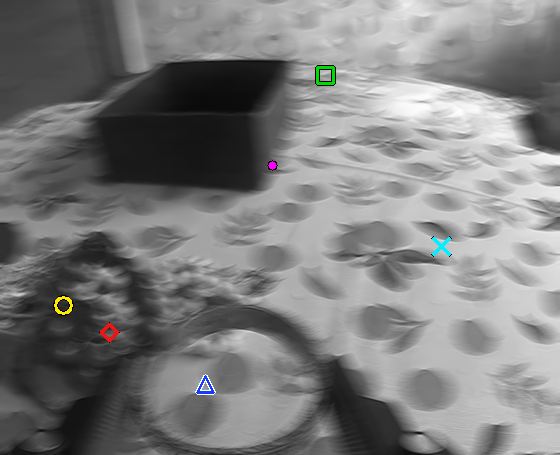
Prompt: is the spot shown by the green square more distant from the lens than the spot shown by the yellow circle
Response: yep

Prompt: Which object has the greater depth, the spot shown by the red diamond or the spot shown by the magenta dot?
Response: the spot shown by the magenta dot

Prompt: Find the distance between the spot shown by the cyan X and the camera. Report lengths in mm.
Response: ~225 millimetres

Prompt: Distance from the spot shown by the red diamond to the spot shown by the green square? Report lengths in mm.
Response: ~1305 millimetres

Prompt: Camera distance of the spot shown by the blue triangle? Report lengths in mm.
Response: ~160 millimetres

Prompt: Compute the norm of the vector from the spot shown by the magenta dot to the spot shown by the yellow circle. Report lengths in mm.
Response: ~175 millimetres

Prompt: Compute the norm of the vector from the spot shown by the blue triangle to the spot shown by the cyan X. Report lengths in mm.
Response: ~155 millimetres

